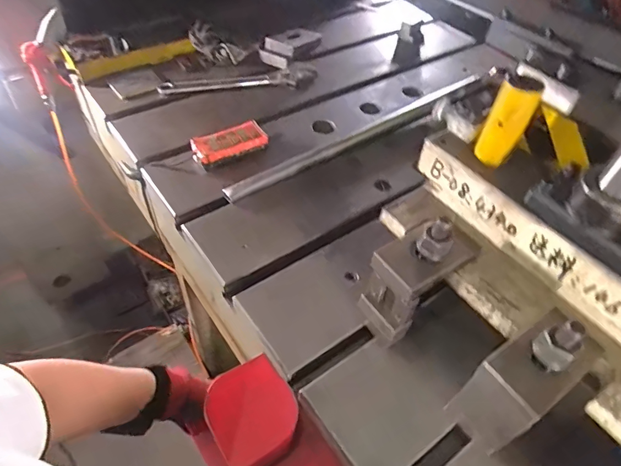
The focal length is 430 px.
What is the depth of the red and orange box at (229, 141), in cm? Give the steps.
Edges: (192, 157), (268, 135)
Physical span ≈ 17.8 cm
Span in pixels = sqrt((268 - 192)^2 + (157 - 135)^2) = 79 px
Depth = focal length * physical span / span in pixels = 430 * 17.8 / 79 = 96.9 cm
